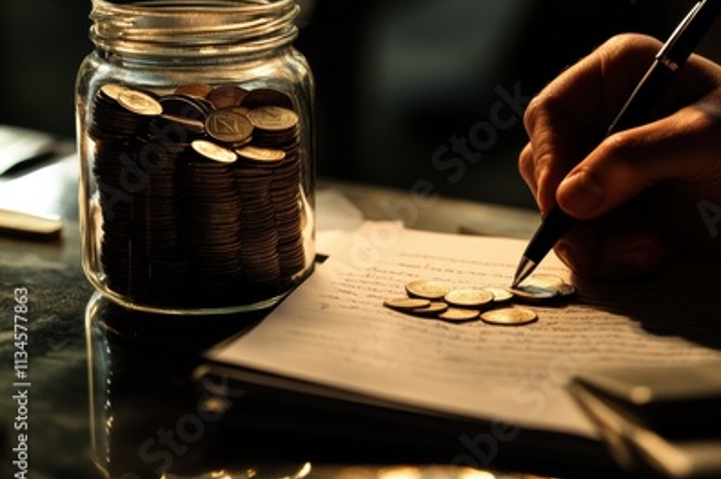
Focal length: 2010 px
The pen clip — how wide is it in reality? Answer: ~0.4cm
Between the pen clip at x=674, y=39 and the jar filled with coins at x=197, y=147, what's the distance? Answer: ~19.0cm
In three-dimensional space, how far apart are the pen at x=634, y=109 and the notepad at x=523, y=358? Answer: ~13.9cm
